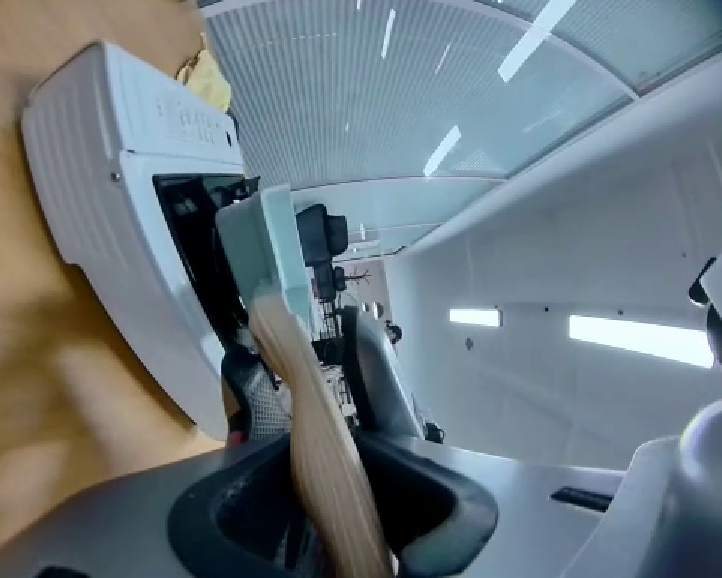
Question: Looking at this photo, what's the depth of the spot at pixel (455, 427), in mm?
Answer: around 3830 mm

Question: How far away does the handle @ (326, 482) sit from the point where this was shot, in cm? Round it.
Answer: around 6 cm

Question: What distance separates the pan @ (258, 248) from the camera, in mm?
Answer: around 132 mm

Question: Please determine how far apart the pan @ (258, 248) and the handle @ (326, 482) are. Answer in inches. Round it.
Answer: around 5 in

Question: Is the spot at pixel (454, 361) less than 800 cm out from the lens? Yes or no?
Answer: yes

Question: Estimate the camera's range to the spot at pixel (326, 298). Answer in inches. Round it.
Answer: around 115 in

